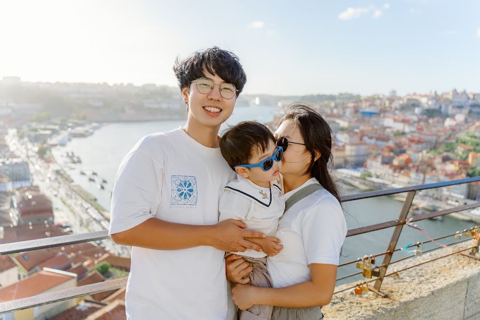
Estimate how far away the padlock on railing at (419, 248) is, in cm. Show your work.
Endpoints: (421, 242), (417, 256)
Actual size ≈ 7.8 cm
Size in the image = sqrt((421 - 417)^2 + (256 - 242)^2) = 15 px
Focal length ≈ 360 px
Distance = focal length * actual size / size in the image = 360 * 7.8 / 15 = 187.2 cm
